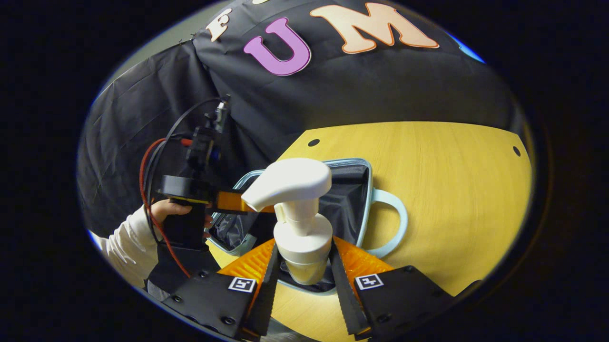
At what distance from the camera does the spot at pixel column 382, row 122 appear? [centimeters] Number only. 53.8
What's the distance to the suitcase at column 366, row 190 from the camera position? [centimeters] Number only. 28.2
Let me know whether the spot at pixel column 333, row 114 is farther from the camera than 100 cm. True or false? False
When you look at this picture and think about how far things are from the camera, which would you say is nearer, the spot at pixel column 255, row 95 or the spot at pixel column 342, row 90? spot at pixel column 342, row 90
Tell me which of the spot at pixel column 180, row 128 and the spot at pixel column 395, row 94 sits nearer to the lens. spot at pixel column 395, row 94
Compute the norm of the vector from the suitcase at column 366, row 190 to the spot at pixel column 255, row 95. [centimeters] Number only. 73.5
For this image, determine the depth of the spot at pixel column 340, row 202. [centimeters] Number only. 34.0
